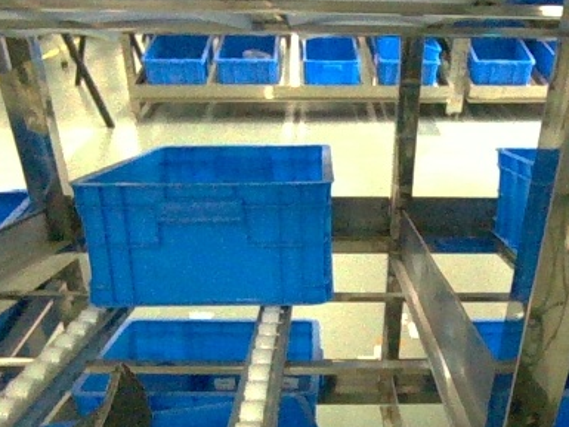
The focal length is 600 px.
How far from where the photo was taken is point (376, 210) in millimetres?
1157

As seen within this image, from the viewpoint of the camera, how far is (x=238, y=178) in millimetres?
1150

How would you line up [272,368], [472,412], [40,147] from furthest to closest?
1. [40,147]
2. [272,368]
3. [472,412]

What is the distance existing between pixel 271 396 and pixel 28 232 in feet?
2.20

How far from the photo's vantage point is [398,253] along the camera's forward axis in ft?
3.59

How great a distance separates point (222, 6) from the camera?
1.764ft

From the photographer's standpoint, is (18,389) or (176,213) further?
(176,213)

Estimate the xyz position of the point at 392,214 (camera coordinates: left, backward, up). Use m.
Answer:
(-0.208, -1.140, -0.003)

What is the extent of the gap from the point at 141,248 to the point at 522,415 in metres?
0.51

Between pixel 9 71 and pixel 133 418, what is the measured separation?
3.500 feet

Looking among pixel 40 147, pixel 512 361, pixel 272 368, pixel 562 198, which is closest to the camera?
pixel 562 198

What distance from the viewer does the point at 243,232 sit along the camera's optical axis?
750mm

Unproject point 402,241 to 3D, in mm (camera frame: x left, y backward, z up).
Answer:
(-213, -1065, -51)

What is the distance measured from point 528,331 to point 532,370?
1.34 inches

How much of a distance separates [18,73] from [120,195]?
43.1cm

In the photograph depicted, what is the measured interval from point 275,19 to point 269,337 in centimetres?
37.2

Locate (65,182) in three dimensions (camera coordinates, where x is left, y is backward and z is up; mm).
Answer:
(396, -1149, 54)

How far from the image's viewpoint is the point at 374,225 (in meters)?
1.16

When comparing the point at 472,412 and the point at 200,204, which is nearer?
the point at 472,412

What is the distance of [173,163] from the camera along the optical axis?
1150mm

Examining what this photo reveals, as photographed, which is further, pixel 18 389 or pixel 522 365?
pixel 18 389

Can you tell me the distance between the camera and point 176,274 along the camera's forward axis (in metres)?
0.77

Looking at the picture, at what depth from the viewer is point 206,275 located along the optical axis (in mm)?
768
